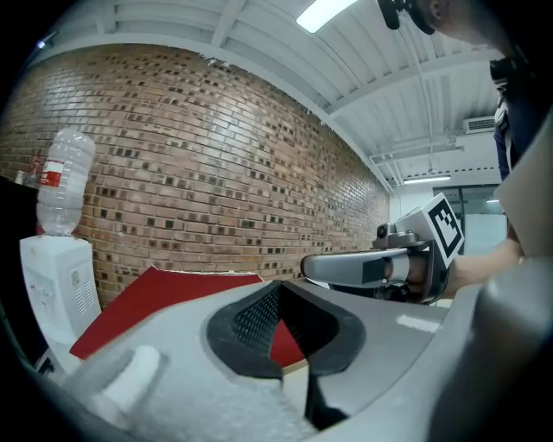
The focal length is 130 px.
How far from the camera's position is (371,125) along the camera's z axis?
171.1cm

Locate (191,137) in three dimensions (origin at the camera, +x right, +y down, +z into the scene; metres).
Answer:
(-0.545, -0.498, 0.651)

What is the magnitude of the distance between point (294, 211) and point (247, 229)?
1.438 feet

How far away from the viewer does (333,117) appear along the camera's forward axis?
1.56 meters

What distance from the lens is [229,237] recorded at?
0.80 meters

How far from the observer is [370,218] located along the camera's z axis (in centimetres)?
224.8

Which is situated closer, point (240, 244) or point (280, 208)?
point (240, 244)

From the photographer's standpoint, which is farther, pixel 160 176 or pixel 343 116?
pixel 343 116

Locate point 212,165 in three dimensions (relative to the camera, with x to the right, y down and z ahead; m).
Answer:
(-0.414, -0.328, 0.739)

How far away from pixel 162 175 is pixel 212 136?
1.318 feet

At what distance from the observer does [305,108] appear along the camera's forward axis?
124.7 centimetres

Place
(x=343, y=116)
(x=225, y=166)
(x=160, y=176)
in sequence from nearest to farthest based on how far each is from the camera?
(x=160, y=176)
(x=225, y=166)
(x=343, y=116)

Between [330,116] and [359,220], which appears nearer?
[330,116]

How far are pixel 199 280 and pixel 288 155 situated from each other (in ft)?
3.64

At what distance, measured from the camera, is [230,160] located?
2.628 ft

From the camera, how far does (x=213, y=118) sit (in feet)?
2.36

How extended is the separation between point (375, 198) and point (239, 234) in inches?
115.04

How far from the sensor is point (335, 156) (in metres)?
1.54

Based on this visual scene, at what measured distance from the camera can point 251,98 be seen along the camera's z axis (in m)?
0.87

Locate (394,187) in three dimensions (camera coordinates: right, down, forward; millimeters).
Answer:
(3740, -963, 3383)

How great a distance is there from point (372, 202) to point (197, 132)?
2988 millimetres

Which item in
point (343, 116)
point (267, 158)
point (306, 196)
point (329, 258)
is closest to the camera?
point (329, 258)

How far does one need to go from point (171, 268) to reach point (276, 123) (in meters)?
1.34
